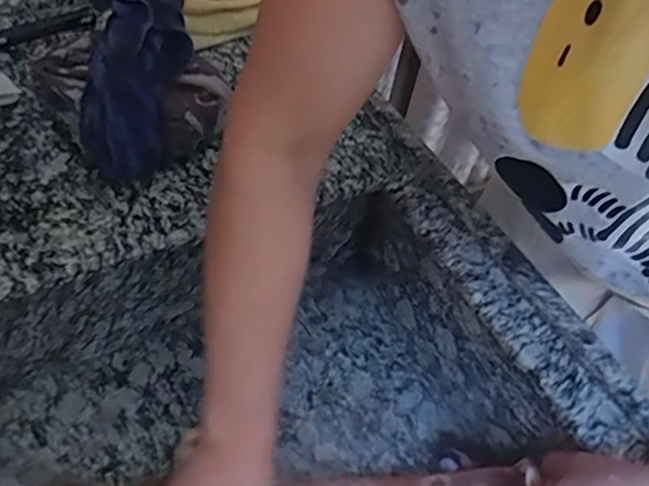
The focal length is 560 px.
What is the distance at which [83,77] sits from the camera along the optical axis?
0.50m

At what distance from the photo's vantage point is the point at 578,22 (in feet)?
0.81

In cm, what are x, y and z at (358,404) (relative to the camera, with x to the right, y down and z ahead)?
(3.3, 16.7, 56.1)

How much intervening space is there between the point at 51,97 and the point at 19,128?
1.75 inches

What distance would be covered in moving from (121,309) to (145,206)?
4.32 inches

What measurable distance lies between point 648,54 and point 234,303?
0.857ft

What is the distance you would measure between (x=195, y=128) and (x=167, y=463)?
30.8cm

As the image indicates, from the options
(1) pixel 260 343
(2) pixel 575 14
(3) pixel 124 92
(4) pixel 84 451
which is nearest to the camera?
(2) pixel 575 14

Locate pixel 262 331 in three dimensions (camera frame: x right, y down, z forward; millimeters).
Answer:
(-44, 64, 388)

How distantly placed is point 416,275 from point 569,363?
0.17 m

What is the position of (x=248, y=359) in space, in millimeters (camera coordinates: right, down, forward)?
(-54, 84, 388)

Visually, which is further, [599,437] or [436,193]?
[436,193]

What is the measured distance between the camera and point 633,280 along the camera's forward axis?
14.21 inches

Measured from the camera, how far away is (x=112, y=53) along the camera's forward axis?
0.47 metres

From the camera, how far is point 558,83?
262 millimetres

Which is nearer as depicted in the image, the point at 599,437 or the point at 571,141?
the point at 571,141

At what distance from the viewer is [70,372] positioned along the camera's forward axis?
0.54 meters

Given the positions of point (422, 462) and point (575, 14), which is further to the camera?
point (422, 462)

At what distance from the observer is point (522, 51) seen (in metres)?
0.27

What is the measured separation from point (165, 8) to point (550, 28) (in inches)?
14.02

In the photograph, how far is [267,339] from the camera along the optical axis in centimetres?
39.1

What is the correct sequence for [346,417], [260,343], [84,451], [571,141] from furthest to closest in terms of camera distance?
[346,417] > [84,451] > [260,343] > [571,141]

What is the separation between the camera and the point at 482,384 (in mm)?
504
